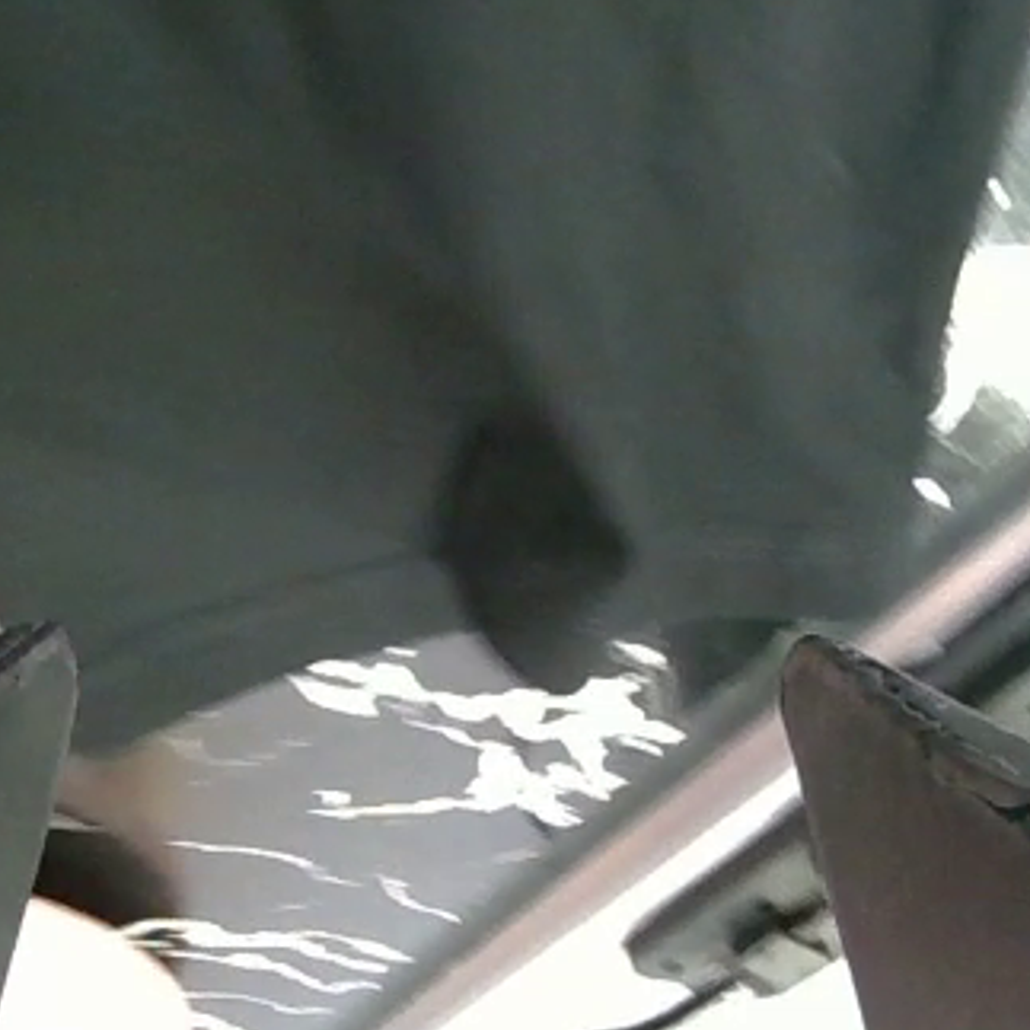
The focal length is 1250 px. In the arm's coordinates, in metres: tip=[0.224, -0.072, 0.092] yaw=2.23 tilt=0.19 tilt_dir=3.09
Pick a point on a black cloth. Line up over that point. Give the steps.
Black cloth: at (381, 180)
Where the gripper would land: (374, 290)
Error right in the picture ≈ 0.002 m
Error up in the picture ≈ 0.022 m
Picture right, in the arm's axes = (cos(yaw), sin(yaw)) = (cos(2.23), sin(2.23)) = (-0.612, 0.790)
Picture up, in the arm's axes = (-sin(yaw), cos(yaw)) = (-0.790, -0.612)
Move = error right × picture right + error up × picture up = 0.002 × (-0.612, 0.790) + 0.022 × (-0.790, -0.612) = (-0.019, -0.012) m
Target = tip + move = (0.224, -0.072) + (-0.019, -0.012) = (0.205, -0.084) m
Length of the move = √((-0.019)² + (-0.012)²) = 0.022 m
Lined up to begin with (within 0.02 m)? 0.022 ≥ 0.02, so no
